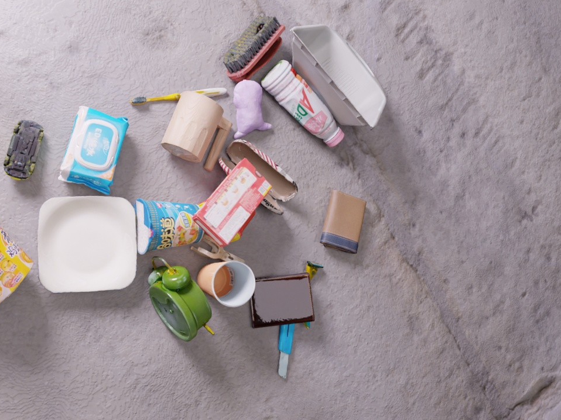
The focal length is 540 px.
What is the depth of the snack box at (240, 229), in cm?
99.5
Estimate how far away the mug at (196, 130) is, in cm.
98.7
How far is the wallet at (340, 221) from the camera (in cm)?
110.2
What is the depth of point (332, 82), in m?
0.95
